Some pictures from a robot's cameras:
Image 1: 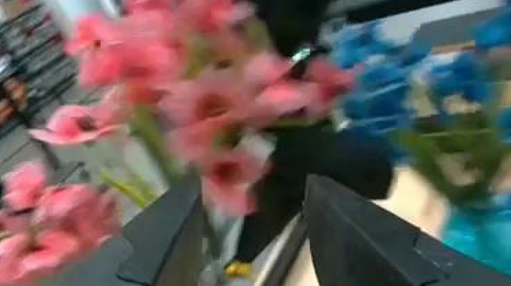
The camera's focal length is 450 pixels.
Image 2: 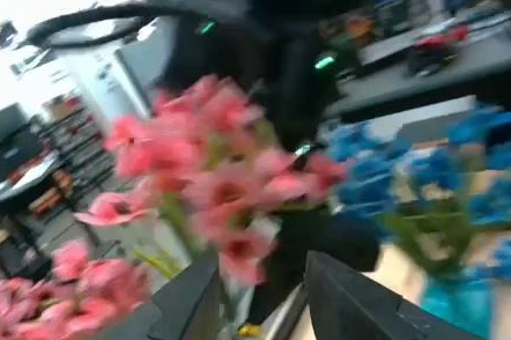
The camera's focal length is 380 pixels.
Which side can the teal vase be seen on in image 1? right
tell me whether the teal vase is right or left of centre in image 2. right
